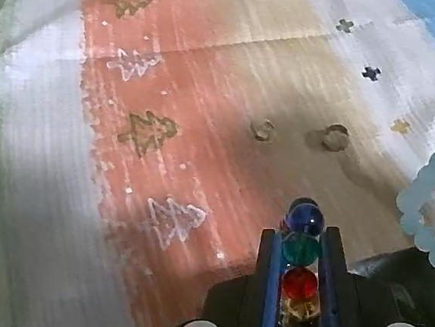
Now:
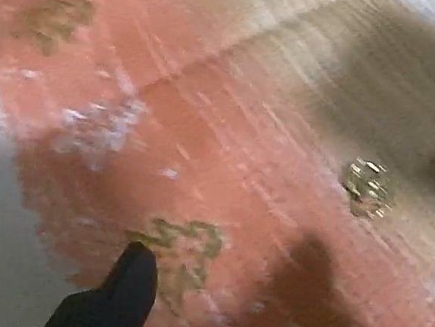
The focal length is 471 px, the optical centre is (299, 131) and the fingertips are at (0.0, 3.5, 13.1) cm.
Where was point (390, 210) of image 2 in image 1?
[273, 148]
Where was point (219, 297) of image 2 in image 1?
[165, 155]
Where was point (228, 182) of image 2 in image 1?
[191, 106]
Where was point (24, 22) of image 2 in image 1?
out of view
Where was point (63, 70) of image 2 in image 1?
[124, 28]
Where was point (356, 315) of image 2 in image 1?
[231, 187]
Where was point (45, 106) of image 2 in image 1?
[108, 43]
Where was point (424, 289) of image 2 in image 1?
[274, 191]
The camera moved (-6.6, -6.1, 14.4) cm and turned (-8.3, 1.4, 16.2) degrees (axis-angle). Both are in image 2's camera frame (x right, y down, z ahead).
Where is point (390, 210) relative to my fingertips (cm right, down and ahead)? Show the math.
Same point in image 1: (273, 148)
Lens distortion: small
Corrected for the turn = (273, 148) rotated by (8.3, -1.4, -16.2) degrees = (258, 89)
Parallax in x = 258 - 390 = -132 px
Pixels from centre = 258 - 299 = -41 px
Depth = (focal length * move right - pixels from centre * move ahead) / parallax = (471 * (-6.6) - (-41) * 14.4) / (-132) = (-3108.6 - (-590.4)) / (-132) = -2518.2 / (-132) = 19.1 cm
Right of the camera = (x - centre x) * depth / focal length = (390 - 299) * 19.1 / 471 = 3.7 cm
Down from the camera = (y - centre y) * depth / focal length = (210 - 131) * 19.1 / 471 = 3.2 cm
Offset = (right, down, depth) - fingertips = (3.7, 3.2, 19.1) - (0.0, 3.5, 13.1) = (3.7, -0.3, 6.0) cm
Would closing now pinch that exact spot? no
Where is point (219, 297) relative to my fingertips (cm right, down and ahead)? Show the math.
Same point in image 1: (165, 155)
Lens distortion: significant, but it mostly cancels in the depth
Corrected for the turn = (165, 155) rotated by (8.3, -1.4, -16.2) degrees = (155, 126)
Parallax in y = 126 - 297 = -171 px
Pixels from centre = 126 - 131 = -5 px
Depth = (focal length * move down - pixels from centre * move ahead) / parallax = (471 * (-6.1) - (-5) * 14.4) / (-171) = (-2873.1 - (-72)) / (-171) = -2801.1 / (-171) = 16.4 cm
Right of the camera ≈ -2.9 cm
Down from the camera ≈ 6.1 cm
Offset = (right, down, depth) - fingertips = (-2.9, 6.1, 16.4) - (0.0, 3.5, 13.1) = (-2.9, 2.6, 3.3) cm
Would closing now pinch that exact spot? no
